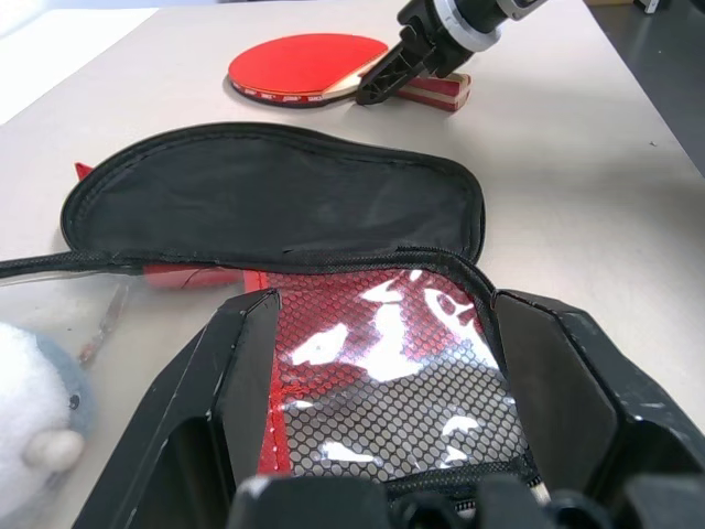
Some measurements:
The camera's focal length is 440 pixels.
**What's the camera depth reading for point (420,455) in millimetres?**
160

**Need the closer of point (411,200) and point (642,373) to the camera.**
point (642,373)

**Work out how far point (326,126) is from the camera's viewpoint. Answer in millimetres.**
366

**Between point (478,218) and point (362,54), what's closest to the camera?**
point (478,218)

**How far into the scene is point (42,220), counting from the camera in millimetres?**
298

